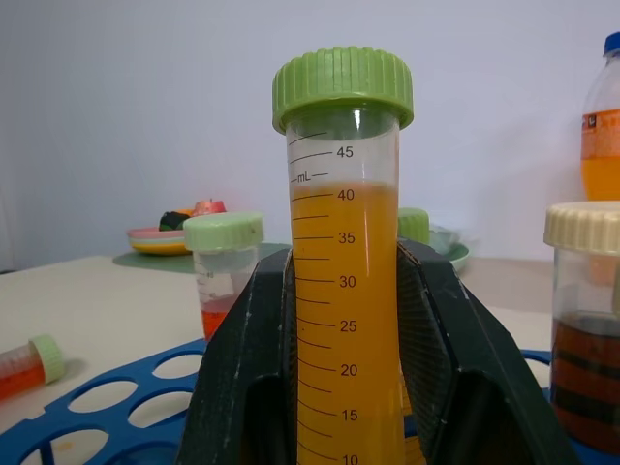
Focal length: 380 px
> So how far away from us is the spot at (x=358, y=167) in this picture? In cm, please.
8.3 cm, roughly.
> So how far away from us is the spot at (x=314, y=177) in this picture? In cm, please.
8.5 cm, roughly.
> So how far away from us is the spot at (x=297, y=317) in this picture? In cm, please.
9.0 cm, roughly.
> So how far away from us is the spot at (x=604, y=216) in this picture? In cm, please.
11.3 cm, roughly.
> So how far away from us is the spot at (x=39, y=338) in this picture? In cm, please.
27.5 cm, roughly.
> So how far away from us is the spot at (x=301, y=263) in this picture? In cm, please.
8.9 cm, roughly.
